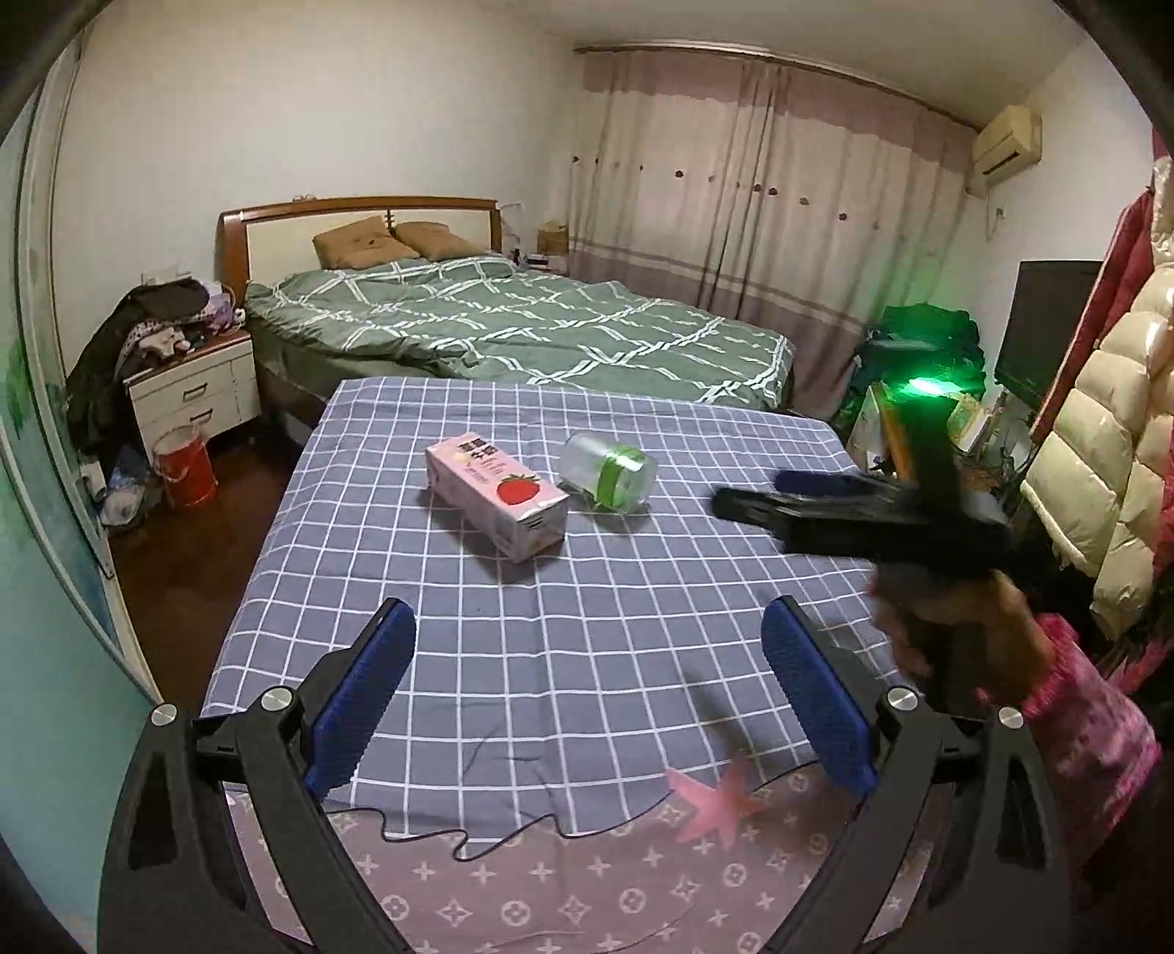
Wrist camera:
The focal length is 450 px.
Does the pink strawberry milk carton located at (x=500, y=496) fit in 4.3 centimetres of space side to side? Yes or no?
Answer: no
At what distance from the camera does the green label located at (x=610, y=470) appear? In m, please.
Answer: 0.358 metres
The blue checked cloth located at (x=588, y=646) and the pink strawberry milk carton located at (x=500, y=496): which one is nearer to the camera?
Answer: the blue checked cloth
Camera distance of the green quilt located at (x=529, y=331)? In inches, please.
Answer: 54.0 inches
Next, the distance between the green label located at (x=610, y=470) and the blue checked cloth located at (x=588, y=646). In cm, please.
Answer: 14.8 centimetres
